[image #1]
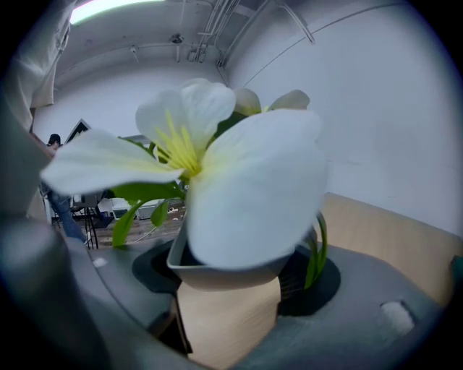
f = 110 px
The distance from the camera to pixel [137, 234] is 1.23 m.
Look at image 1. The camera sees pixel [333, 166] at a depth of 0.59 m.
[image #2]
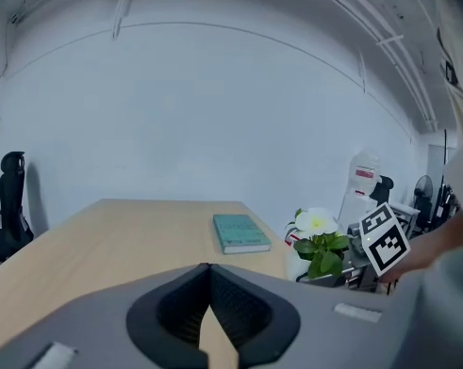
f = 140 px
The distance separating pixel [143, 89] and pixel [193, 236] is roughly 0.96 m.
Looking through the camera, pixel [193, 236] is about 0.49 m away.
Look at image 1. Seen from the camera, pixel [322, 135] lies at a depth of 0.62 m.
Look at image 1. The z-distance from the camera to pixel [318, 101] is 0.57 m.
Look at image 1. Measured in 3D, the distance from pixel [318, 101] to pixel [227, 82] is 1.90 m.
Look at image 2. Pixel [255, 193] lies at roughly 1.08 m from the camera.
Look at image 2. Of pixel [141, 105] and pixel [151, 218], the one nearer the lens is pixel [151, 218].
